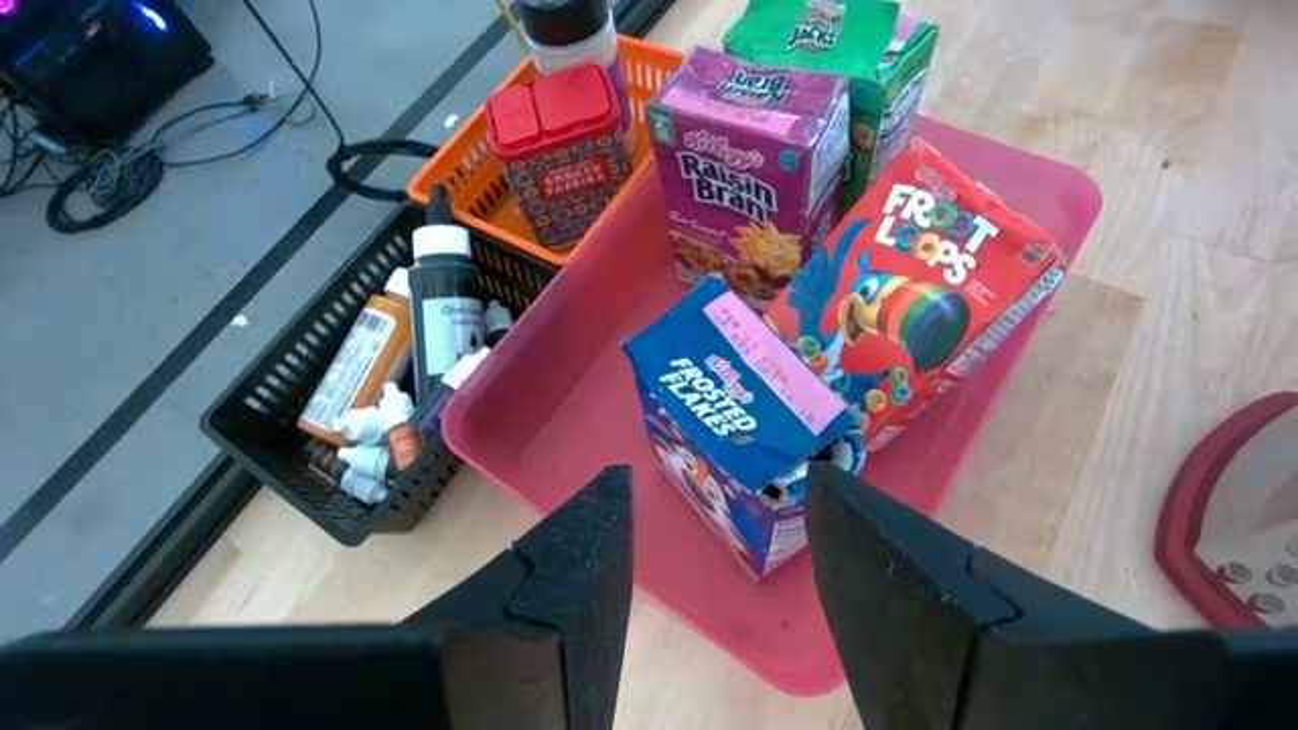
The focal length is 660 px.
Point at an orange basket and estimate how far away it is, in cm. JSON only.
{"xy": [467, 169], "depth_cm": 37.2}
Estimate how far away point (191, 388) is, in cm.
140.3
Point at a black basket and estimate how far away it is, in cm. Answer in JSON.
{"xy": [250, 418], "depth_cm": 31.8}
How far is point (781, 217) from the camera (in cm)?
27.3
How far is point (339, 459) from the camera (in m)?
0.32
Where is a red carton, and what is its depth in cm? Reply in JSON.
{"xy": [935, 266], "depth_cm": 25.2}
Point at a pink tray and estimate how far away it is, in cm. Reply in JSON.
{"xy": [542, 414], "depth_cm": 32.9}
